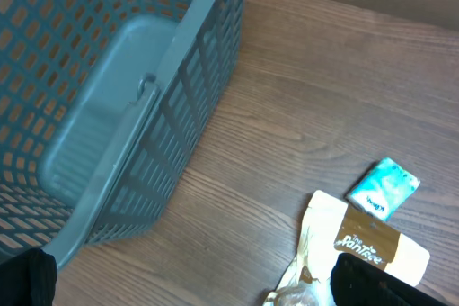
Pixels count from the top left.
* **TCP lateral offset to the teal packet at (388, 184) (centimeters):** right 25.8
* **the teal packet at (388, 184) axial distance ahead of gripper (centimeters):** 25.6
